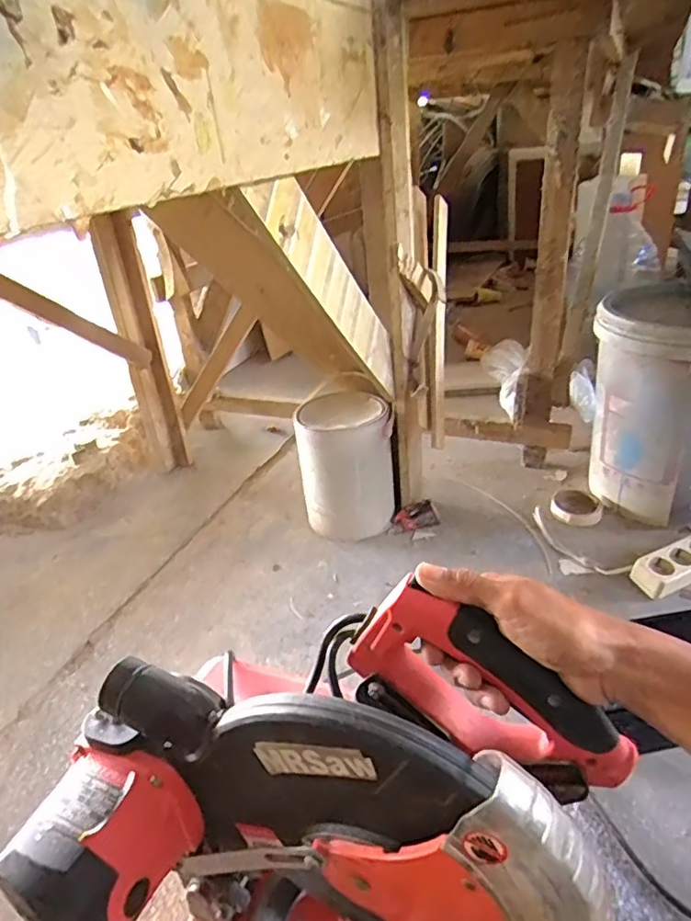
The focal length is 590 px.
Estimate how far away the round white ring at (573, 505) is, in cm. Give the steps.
Edge pixels: (549, 508), (603, 508)
Physical size: about 10.5 cm
Size in pixels = 603 - 549 = 54 px
Distance = focal length * physical size / size in pixels = 590 * 10.5 / 54 = 114.7 cm
